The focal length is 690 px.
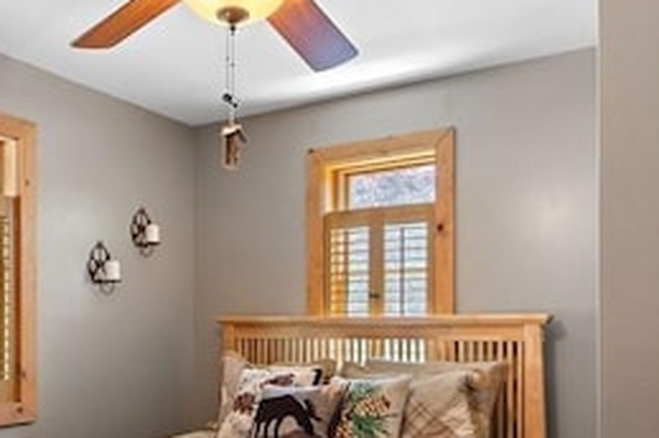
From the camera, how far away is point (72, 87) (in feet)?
11.9

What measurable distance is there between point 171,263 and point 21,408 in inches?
54.4

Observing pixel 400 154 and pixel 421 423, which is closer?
pixel 421 423

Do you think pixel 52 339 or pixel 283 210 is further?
pixel 283 210

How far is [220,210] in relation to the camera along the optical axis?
4.33 metres

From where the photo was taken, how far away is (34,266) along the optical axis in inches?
128

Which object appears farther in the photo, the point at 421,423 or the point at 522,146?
the point at 522,146

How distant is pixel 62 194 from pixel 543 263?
2400 millimetres

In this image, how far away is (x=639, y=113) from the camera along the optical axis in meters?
1.55

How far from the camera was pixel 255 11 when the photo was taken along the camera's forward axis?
1.81 m

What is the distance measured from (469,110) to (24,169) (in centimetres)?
221

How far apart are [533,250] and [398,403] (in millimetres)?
1061

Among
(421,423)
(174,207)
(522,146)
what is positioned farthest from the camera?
(174,207)

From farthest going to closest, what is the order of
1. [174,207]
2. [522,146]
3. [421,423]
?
[174,207]
[522,146]
[421,423]

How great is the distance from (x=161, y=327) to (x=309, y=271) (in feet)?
3.22

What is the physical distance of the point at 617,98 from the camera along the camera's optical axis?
1.57 m

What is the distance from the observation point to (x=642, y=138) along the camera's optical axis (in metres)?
1.53

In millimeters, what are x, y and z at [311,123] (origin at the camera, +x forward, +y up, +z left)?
(4086, 510, 127)

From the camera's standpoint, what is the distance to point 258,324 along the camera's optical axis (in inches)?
155

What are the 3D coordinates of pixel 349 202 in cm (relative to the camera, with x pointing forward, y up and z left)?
(402, 7, -9)

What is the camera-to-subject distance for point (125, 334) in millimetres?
3804

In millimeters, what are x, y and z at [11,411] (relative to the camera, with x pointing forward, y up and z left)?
(3030, -907, 1512)

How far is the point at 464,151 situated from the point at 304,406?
1577 mm
